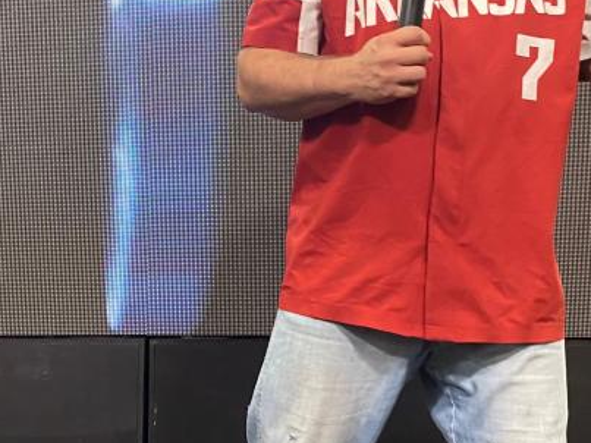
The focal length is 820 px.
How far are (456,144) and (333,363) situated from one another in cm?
33

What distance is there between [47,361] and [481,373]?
1072 millimetres

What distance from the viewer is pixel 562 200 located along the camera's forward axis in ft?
6.12

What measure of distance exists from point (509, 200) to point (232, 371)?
92 centimetres

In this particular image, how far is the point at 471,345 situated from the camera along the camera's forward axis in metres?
1.10

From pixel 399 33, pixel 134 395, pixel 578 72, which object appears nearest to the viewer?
pixel 399 33

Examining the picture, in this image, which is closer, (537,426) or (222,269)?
(537,426)

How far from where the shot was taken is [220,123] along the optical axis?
184 cm

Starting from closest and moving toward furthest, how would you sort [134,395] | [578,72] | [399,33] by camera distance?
[399,33]
[578,72]
[134,395]

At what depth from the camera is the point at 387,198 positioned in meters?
1.08

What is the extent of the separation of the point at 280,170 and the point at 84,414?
69 cm

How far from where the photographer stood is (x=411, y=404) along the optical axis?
182cm

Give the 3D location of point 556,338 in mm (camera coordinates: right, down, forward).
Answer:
(345, 154, 1102)

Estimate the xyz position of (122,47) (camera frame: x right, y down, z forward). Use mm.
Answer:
(-391, -393, 1840)

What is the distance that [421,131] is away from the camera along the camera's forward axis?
1075 mm

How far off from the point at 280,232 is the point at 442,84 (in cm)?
81

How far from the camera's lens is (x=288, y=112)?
1116 millimetres

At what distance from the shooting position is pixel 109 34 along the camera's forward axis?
184 cm

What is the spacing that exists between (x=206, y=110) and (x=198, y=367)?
57 cm

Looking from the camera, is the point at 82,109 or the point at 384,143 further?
the point at 82,109

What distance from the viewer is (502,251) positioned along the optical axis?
1.07 meters

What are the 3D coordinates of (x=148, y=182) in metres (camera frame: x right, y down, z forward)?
(-0.33, -0.09, 1.83)

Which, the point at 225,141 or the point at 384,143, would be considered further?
the point at 225,141
